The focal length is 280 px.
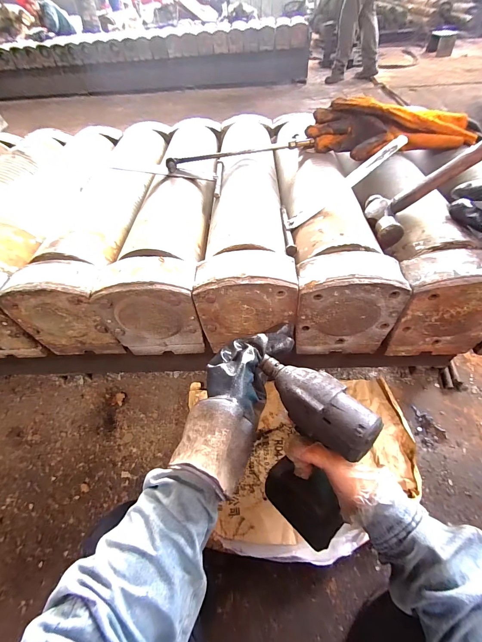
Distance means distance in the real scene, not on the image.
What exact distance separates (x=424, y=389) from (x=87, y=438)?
107.7 centimetres

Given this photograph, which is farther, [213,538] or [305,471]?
[213,538]

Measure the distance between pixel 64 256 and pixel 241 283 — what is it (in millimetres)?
307

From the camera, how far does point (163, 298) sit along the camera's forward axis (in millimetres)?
431

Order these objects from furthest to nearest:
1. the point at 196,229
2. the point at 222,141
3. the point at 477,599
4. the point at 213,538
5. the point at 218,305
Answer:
1. the point at 222,141
2. the point at 213,538
3. the point at 196,229
4. the point at 218,305
5. the point at 477,599

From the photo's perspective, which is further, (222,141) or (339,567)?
(222,141)

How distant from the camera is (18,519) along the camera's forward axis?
2.419ft

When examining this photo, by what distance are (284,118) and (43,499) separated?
50.32 inches

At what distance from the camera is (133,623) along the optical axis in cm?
24.8

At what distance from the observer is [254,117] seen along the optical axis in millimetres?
855

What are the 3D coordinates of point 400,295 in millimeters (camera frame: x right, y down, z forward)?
(232, -38, 411)

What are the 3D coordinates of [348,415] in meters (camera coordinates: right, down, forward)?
(0.110, 0.096, 0.289)

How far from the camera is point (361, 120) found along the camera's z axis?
2.063ft

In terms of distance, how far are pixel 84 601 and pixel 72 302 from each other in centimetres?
36.4

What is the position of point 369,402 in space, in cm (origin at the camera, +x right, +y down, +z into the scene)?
(35.7, 22.7, 78.8)

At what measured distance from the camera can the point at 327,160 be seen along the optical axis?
2.175 ft

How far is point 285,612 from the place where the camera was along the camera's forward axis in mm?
628

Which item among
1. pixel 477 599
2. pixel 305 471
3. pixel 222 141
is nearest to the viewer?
pixel 477 599

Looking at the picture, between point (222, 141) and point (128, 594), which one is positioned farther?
point (222, 141)

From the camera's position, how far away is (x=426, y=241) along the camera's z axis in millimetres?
445

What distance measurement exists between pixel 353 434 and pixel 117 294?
36.1 centimetres

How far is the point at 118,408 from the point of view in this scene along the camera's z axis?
919mm

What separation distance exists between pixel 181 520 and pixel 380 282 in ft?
1.236
